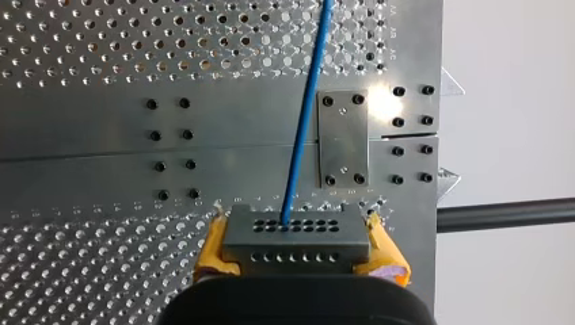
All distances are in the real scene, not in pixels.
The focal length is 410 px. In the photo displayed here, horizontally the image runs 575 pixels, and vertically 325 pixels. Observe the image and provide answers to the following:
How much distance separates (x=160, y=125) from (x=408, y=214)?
0.273 meters

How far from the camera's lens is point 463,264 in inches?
19.26

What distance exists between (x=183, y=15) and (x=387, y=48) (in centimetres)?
19.6

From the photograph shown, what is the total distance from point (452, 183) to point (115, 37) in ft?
1.229

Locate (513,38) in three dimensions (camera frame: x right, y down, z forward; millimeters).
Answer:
(234, -141, 428)

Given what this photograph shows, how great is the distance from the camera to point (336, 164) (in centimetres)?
41.7

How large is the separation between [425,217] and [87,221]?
1.152 feet

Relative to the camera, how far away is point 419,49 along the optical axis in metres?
0.403

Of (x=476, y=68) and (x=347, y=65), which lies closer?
(x=347, y=65)

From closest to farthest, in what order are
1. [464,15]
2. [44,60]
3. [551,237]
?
[44,60] < [464,15] < [551,237]

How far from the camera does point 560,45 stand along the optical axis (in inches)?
17.03

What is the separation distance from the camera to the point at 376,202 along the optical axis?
433mm

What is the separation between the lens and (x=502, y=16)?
420mm

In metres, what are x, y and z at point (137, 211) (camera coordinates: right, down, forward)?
(-0.154, 0.039, 0.414)

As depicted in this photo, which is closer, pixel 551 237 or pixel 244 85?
pixel 244 85

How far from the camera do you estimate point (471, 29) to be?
0.420 metres

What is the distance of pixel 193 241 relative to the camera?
1.398 ft

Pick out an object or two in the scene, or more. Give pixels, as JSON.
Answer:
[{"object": "connector", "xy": [296, 234]}]
